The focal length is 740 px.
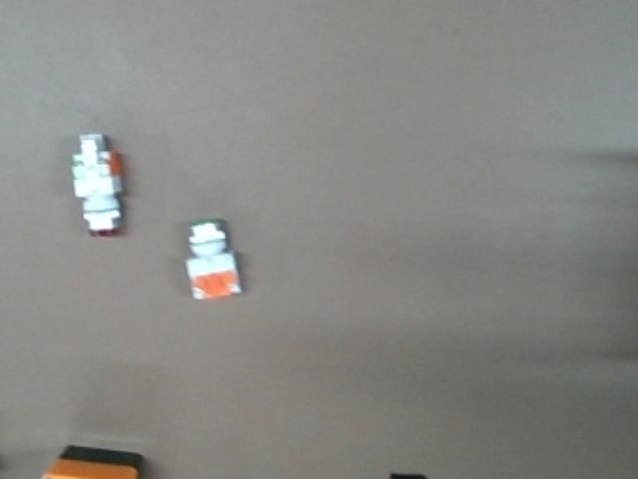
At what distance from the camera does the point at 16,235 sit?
0.604 metres

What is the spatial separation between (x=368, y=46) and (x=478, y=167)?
134 mm

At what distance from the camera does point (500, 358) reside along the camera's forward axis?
0.641 meters

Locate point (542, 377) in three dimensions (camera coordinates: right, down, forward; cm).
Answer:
(18.5, 11.6, 64.4)

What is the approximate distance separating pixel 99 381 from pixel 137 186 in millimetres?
174

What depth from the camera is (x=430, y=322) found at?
63.4 cm

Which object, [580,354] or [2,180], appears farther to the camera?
[580,354]

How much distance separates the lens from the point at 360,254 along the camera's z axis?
0.625m

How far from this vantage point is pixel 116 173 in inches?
23.15

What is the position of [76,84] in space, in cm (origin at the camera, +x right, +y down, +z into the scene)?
(-20.3, -13.1, 59.5)

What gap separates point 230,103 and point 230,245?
0.118m

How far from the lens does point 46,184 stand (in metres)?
0.602

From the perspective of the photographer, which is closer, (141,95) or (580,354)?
(141,95)

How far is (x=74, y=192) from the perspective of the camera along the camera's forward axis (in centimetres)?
60.4

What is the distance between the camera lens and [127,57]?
59.5 cm

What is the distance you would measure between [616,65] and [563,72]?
4.2cm

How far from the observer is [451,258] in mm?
630

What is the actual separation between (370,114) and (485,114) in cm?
9.3

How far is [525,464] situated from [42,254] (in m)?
0.450

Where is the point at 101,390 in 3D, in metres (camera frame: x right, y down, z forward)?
(-0.190, 0.133, 0.623)
